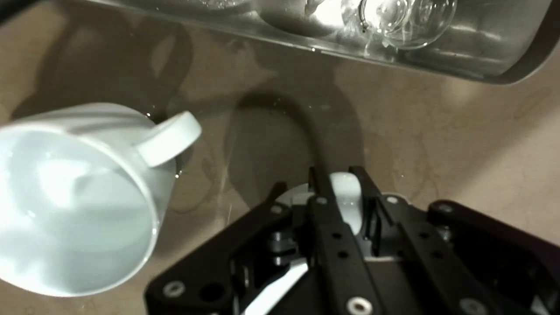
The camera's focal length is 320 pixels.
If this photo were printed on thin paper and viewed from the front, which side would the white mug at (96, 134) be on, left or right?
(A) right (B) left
B
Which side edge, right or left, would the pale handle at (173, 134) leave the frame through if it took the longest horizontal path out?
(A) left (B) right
B
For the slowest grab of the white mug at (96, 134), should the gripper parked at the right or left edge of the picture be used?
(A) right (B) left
A
